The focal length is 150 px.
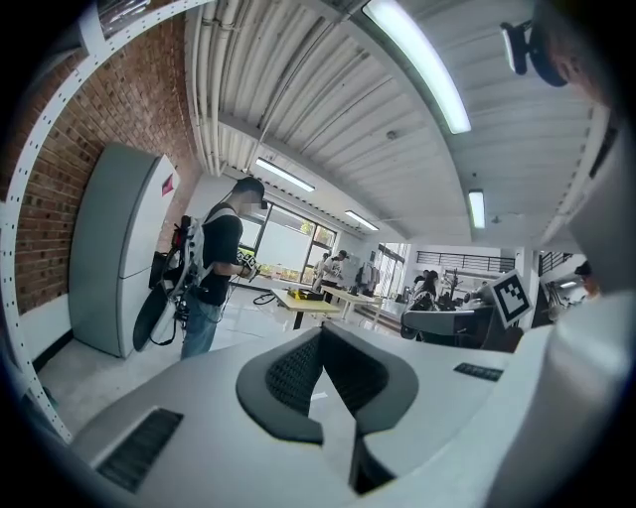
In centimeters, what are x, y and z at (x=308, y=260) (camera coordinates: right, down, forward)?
(-37.7, 22.9, 468.8)

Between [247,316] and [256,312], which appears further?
[256,312]

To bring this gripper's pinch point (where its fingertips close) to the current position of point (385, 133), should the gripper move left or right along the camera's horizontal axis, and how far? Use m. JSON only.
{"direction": "right", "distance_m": 0.780}

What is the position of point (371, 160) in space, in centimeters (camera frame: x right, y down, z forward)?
(77.1, -142.4, 201.7)

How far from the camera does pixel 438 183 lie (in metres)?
1.900

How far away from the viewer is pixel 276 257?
14.108ft

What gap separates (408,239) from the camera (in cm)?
414.1

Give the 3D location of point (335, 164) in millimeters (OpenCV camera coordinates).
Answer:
(252, -1522, 2336)

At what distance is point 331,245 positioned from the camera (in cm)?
490.7

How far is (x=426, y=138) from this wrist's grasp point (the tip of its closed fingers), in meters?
2.221

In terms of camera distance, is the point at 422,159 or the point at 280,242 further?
the point at 280,242

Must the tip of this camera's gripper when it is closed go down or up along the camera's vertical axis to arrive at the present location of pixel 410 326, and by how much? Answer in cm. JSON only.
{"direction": "down", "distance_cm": 5.3}

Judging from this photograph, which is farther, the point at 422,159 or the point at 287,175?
the point at 287,175

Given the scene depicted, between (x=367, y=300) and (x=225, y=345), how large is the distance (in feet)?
7.824

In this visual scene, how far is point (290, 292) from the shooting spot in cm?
162.9

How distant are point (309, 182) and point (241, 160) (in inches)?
62.88

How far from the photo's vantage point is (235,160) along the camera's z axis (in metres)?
2.788

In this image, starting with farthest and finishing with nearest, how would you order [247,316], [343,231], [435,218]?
[343,231] → [435,218] → [247,316]

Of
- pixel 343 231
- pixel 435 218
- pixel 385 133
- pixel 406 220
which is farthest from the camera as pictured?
pixel 343 231

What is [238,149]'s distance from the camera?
2401 millimetres

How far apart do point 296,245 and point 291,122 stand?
3371 mm

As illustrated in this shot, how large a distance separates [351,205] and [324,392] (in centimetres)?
375.5

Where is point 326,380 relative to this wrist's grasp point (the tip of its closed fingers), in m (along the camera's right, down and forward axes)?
(0.050, 1.223, 1.126)

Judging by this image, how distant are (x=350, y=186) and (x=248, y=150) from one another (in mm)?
2139

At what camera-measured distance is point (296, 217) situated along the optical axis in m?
4.559

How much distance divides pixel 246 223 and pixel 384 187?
3.477m

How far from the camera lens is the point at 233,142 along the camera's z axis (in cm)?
219.3
